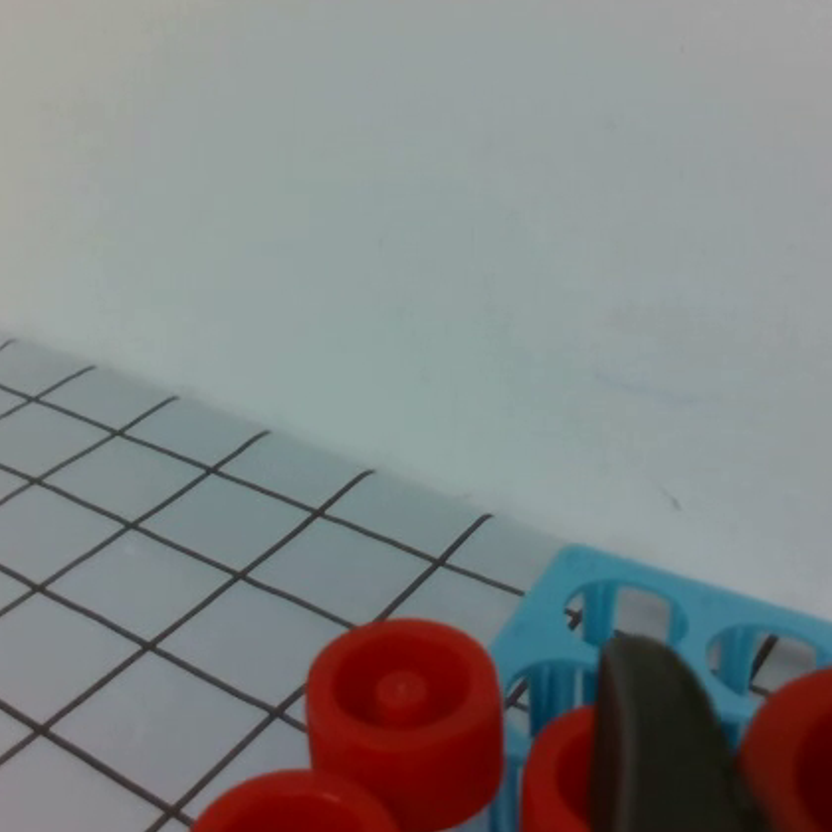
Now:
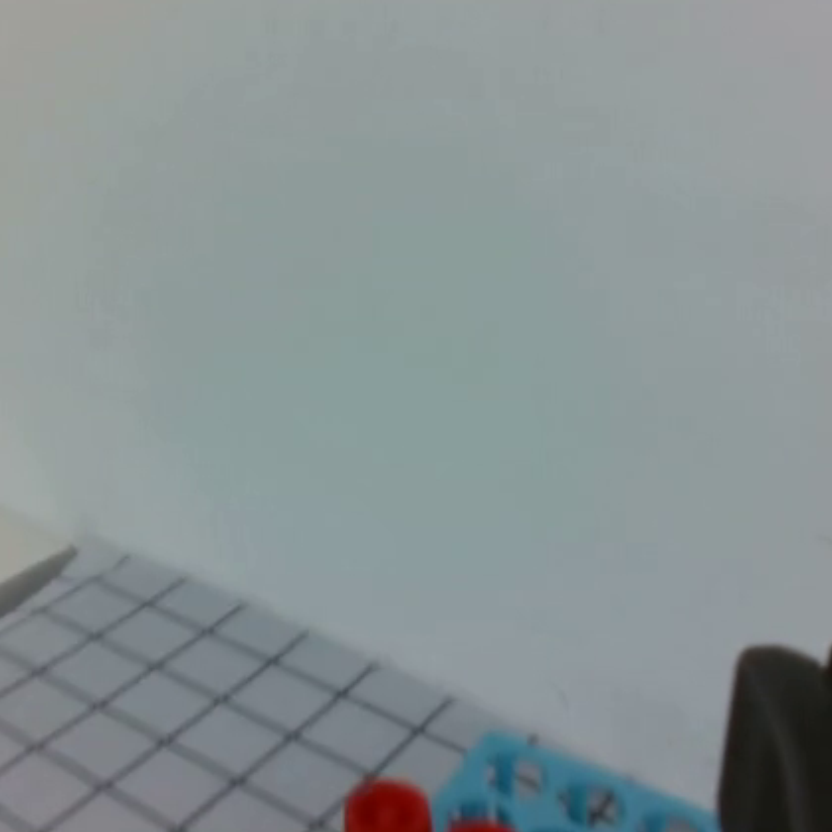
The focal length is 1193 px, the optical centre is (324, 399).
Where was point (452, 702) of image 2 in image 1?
[490, 520]
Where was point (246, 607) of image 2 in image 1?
[185, 403]
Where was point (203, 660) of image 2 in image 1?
[117, 473]
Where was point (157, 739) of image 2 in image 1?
[39, 582]
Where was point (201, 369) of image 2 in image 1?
[97, 24]
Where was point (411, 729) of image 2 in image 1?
[431, 561]
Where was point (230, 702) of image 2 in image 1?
[155, 527]
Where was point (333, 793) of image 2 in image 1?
[310, 655]
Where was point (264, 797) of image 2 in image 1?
[201, 663]
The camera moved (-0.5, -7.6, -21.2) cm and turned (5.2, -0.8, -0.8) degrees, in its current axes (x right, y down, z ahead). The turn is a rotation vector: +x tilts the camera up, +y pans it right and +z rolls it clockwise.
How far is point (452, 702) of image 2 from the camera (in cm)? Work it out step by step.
Match in image 1: (490, 520)
Lens distortion: small
With the camera's turn undone = (490, 520) rotated by (-5.2, 0.8, 0.8) degrees = (507, 634)
Shift in y = 634 - 702 = -68 px
Pixels from centre = 634 - 399 = 235 px
Depth = (focal length * move down - pixels from centre * move ahead) / shift = (1193 * (-7.6) - 235 * (-21.2)) / (-68) = (-9066.8 - (-4982)) / (-68) = -4084.8 / (-68) = 60.1 cm
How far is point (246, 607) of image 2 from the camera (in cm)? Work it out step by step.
Match in image 1: (185, 403)
Lens distortion: small
With the camera's turn undone = (185, 403) rotated by (-5.2, 0.8, 0.8) degrees = (200, 510)
Shift in y = 510 - 607 = -97 px
Pixels from centre = 510 - 399 = 111 px
Depth = (focal length * move down - pixels from centre * move ahead) / shift = (1193 * (-7.6) - 111 * (-21.2)) / (-97) = (-9066.8 - (-2353.2)) / (-97) = -6713.6 / (-97) = 69.2 cm
